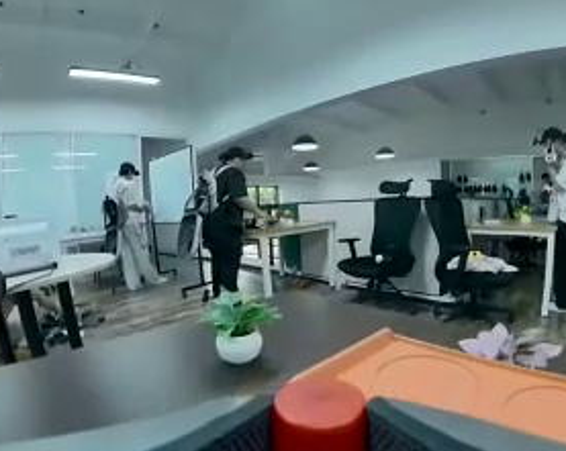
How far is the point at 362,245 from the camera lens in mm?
3098

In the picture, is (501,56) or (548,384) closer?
(548,384)

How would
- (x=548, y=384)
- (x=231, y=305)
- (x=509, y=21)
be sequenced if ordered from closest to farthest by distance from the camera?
1. (x=548, y=384)
2. (x=231, y=305)
3. (x=509, y=21)

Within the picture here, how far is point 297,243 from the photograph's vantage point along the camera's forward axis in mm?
3792

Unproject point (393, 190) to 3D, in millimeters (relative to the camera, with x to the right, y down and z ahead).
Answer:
(991, -326, 2676)

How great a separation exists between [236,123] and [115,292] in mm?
2986

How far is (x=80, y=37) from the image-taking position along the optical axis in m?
3.870

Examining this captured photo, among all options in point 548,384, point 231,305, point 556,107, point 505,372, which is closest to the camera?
point 548,384

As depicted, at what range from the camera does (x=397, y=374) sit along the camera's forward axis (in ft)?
0.738

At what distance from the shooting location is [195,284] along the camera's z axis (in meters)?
3.896

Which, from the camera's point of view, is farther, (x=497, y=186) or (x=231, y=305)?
(x=497, y=186)

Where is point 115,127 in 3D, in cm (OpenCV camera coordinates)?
(-280.2, -164.1, 486.4)

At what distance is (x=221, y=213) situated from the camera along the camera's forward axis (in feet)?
8.627

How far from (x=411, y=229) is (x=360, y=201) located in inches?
29.72

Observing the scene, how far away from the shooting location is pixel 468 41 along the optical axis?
2142mm

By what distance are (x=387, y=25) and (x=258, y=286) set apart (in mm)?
3302

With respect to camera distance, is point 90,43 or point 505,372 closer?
point 505,372

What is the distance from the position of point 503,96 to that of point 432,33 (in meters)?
2.754

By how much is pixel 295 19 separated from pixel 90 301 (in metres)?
4.276

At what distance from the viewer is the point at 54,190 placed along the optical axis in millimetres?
4338

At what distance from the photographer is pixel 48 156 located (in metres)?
4.282

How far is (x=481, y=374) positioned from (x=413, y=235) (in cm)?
258.3

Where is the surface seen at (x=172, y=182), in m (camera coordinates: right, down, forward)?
(-1.370, -0.537, 3.798)
